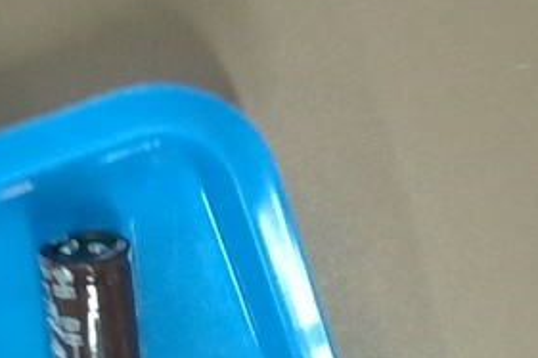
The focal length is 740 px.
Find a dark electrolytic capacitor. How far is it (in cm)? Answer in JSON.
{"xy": [90, 332], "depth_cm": 23.4}
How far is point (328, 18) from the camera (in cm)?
24.0
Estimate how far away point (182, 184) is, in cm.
25.0
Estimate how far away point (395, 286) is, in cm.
27.5
